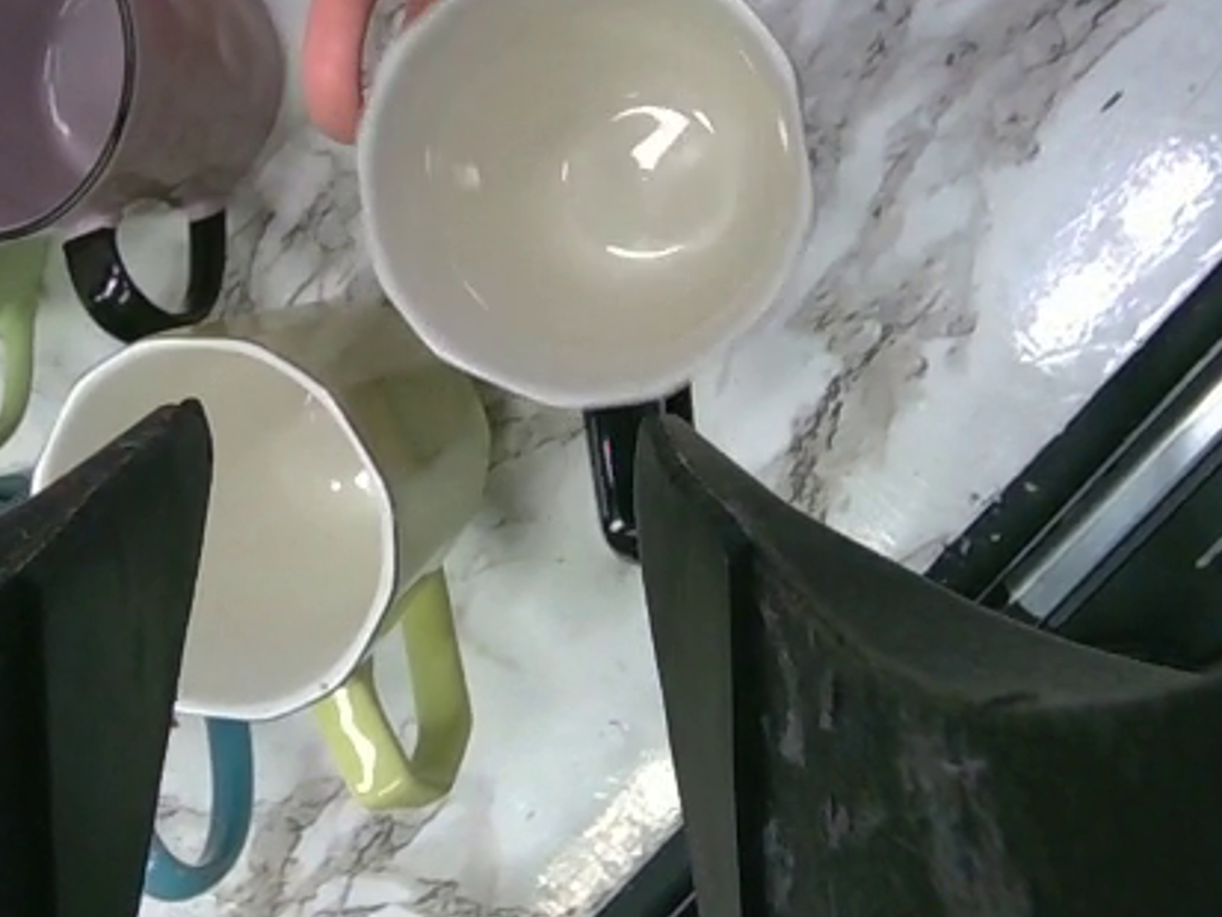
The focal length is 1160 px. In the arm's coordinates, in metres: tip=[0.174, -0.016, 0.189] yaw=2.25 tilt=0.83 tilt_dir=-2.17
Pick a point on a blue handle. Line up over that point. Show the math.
Blue handle: pixel (173, 880)
Spot straight below the gripper: (551, 367)
Gap right in the picture ≈ -0.103 m
Gap up in the picture ≈ -0.135 m
Picture right, in the arm's axes = (cos(yaw), sin(yaw)) = (cos(2.25), sin(2.25)) = (-0.628, 0.778)
Picture up, in the arm's axes = (-sin(yaw), cos(yaw)) = (-0.778, -0.628)
Move = gap right * picture right + gap up * picture up = -0.103 * (-0.628, 0.778) + (-0.135) * (-0.778, -0.628) = (0.170, 0.005) m
New position = tip + move = (0.174, -0.016) + (0.170, 0.005) = (0.344, -0.011) m
Distance to move = sqrt(0.170^2 + 0.005^2) = 0.170 m
Lined up to begin with (within 0.02 m)? 0.170 >= 0.02, so no
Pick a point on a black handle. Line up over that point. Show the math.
Black handle: pixel (113, 300)
Spot straight below the gripper: (551, 367)
Gap right in the picture ≈ -0.115 m
Gap up in the picture ≈ 0.008 m
Picture right, in the arm's axes = (cos(yaw), sin(yaw)) = (cos(2.25), sin(2.25)) = (-0.628, 0.778)
Picture up, in the arm's axes = (-sin(yaw), cos(yaw)) = (-0.778, -0.628)
Move = gap right * picture right + gap up * picture up = -0.115 * (-0.628, 0.778) + 0.008 * (-0.778, -0.628) = (0.066, -0.094) m
New position = tip + move = (0.174, -0.016) + (0.066, -0.094) = (0.240, -0.110) m
Distance to move = sqrt(0.066^2 + (-0.094)^2) = 0.115 m
Lined up to begin with (within 0.02 m)? 0.115 >= 0.02, so no
